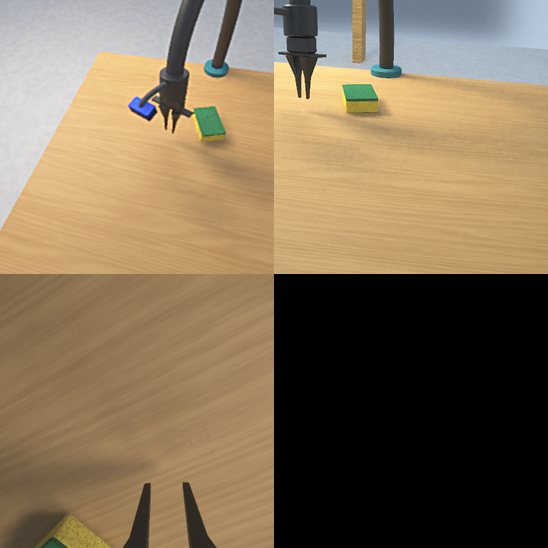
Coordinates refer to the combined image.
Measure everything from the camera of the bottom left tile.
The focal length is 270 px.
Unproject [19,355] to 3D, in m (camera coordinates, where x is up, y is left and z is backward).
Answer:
(0.039, 0.082, -0.198)

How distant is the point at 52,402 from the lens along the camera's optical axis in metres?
0.203

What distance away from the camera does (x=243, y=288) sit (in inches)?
6.18

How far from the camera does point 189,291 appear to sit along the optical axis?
0.537 feet

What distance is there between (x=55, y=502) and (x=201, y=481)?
12.0cm

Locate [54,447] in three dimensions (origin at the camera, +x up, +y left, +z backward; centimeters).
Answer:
(-2.8, 6.2, -21.3)

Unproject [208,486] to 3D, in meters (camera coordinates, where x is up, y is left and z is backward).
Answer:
(-0.055, -0.053, -0.197)

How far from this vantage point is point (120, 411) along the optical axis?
194 millimetres

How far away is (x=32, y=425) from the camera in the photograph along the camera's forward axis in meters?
0.212

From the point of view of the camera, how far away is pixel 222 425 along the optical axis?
0.182 metres

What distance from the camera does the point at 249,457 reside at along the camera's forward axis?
0.185 meters

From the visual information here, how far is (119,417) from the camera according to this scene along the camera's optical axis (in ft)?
0.643

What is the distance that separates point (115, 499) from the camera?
0.707 feet
